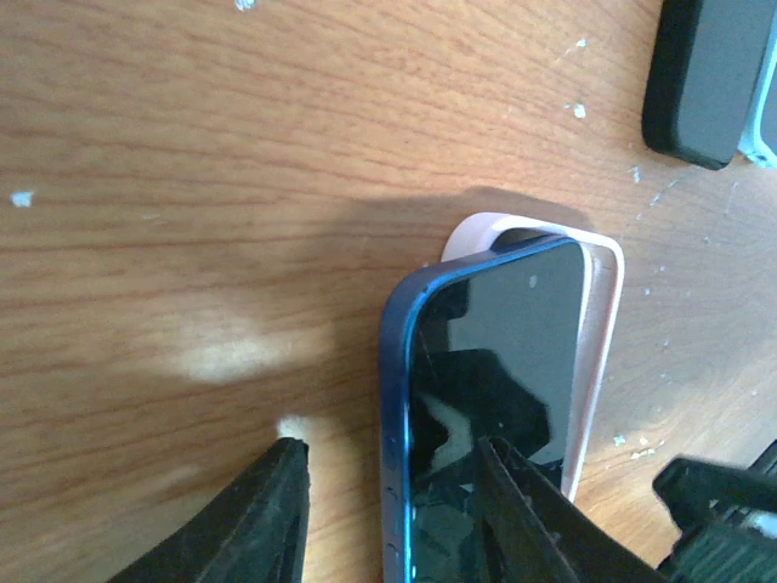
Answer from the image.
Query: What's the distance from the claw tips to the black phone case at column 710, row 41? Tell me briefly.
Result: Roughly 17.7 cm.
Query: What's the distance from the claw tips to the blue phone at column 478, row 328? Tell me briefly.
Result: Roughly 3.3 cm.
